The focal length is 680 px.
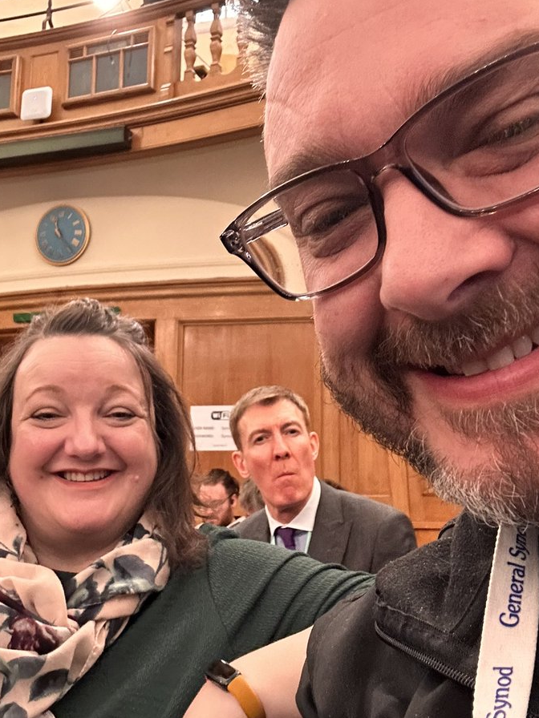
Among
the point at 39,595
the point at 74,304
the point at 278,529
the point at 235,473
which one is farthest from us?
the point at 235,473

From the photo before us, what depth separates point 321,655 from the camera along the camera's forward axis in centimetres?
83

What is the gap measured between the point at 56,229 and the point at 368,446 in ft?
10.4

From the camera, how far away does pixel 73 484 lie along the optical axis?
146 cm

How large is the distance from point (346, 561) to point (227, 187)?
3.49 metres

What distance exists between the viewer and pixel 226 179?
210 inches

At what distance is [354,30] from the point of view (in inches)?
26.7

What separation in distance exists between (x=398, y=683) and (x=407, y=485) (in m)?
4.35

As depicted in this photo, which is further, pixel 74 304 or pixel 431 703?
pixel 74 304

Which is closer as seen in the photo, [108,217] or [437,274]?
[437,274]

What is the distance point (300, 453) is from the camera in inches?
110

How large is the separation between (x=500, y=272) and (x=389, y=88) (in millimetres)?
205

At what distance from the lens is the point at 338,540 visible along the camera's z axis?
2676 millimetres

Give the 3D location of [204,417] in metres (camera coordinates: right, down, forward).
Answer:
(-0.49, 0.44, 5.10)

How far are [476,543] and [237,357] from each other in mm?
4700

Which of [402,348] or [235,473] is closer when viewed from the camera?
[402,348]

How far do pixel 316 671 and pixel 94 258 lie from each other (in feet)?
17.1

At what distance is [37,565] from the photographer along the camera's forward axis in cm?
141

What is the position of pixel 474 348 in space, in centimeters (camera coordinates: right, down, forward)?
(18, -1, 59)

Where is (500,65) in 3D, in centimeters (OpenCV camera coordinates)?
(19, -25, 56)

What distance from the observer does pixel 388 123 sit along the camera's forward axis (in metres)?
0.64

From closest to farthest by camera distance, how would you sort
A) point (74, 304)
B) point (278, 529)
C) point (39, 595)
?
point (39, 595) → point (74, 304) → point (278, 529)

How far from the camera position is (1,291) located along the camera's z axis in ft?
19.1
